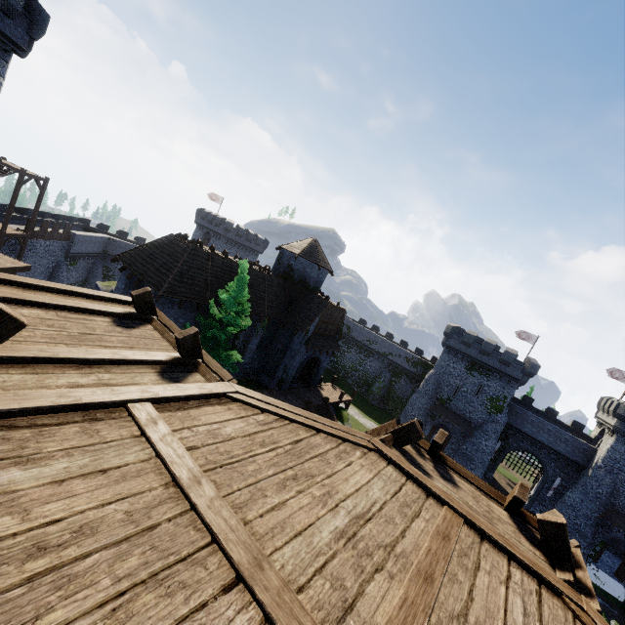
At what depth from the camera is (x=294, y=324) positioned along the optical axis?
2792 cm

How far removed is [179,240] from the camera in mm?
21906

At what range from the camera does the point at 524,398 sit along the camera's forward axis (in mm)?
44844

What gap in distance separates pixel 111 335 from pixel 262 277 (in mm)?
22725

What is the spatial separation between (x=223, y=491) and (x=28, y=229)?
133ft

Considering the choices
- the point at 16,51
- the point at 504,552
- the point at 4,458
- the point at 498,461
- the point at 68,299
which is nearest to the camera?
the point at 4,458

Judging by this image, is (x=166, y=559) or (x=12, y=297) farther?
(x=12, y=297)

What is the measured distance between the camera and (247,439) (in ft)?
11.3

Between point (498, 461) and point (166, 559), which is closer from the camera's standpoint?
point (166, 559)

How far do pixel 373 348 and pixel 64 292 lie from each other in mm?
51277

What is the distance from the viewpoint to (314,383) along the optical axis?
3275cm

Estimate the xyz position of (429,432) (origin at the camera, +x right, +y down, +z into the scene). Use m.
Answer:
(16.84, 17.26, 45.09)

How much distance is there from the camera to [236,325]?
68.1 ft

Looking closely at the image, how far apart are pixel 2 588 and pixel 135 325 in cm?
389

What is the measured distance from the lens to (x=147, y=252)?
2186 centimetres

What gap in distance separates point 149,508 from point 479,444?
4721cm

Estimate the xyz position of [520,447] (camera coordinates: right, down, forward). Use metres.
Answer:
(27.42, 17.79, 41.09)

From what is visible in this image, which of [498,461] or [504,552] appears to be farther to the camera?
[498,461]

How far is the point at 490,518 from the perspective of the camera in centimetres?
420

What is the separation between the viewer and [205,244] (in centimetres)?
6303

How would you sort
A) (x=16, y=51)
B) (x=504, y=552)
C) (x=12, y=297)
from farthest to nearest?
(x=16, y=51)
(x=12, y=297)
(x=504, y=552)

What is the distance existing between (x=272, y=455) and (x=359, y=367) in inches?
2088

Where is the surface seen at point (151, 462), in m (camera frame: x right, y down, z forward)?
(-1.32, 1.24, 2.58)
